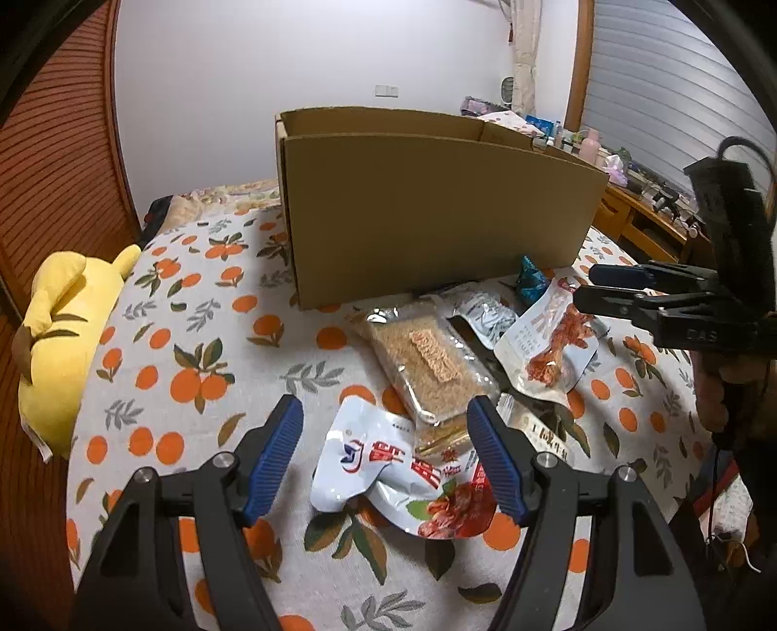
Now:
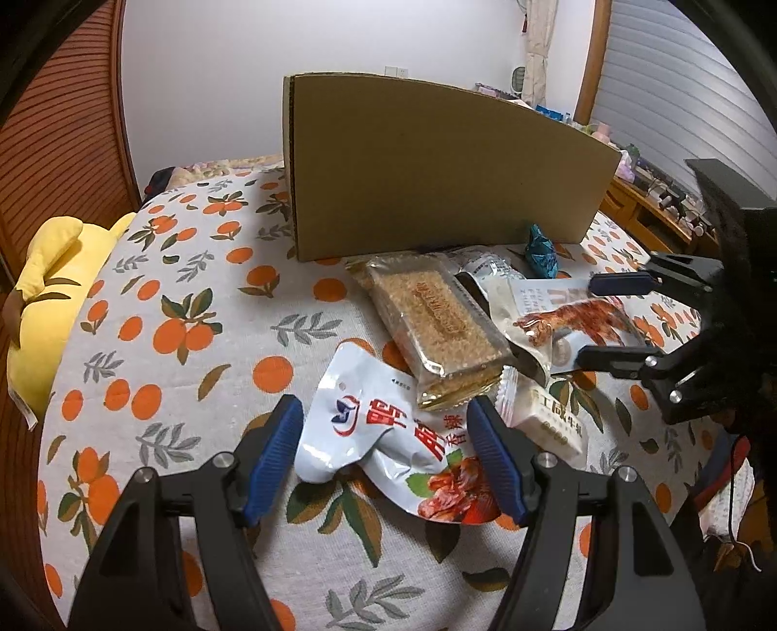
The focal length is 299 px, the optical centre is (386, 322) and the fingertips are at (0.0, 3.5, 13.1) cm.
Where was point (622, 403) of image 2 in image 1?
[610, 427]
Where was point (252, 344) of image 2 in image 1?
[263, 394]
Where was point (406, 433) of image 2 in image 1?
[403, 467]
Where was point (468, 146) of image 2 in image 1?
[457, 190]
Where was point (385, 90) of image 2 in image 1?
[374, 145]
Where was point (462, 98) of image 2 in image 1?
[449, 145]
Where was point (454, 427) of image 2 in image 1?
[450, 461]
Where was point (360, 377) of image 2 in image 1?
[363, 424]
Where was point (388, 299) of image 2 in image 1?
[386, 352]
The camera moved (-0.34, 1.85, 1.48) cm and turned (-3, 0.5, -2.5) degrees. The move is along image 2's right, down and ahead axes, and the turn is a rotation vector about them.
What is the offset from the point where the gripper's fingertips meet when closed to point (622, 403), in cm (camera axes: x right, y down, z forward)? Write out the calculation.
In image 1: (610, 427)
Lens distortion: too large to triangulate
Depth ≈ 14.4 cm
Right of the camera ≈ 15.3 cm
Down from the camera ≈ 5.2 cm
From the fingertips = (right, down, depth) - fingertips = (15.3, 5.2, 14.4) - (0.0, 3.5, 13.1) = (15.3, 1.7, 1.3) cm
Would closing now pinch that exact spot? no
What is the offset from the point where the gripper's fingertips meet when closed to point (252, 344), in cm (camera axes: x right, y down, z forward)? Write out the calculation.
In image 1: (263, 394)
Lens distortion: too large to triangulate
Depth ≈ 14.6 cm
Right of the camera ≈ -7.1 cm
Down from the camera ≈ 1.2 cm
From the fingertips = (right, down, depth) - fingertips = (-7.1, 1.2, 14.6) - (0.0, 3.5, 13.1) = (-7.1, -2.3, 1.5) cm
Would closing now pinch that exact spot? no
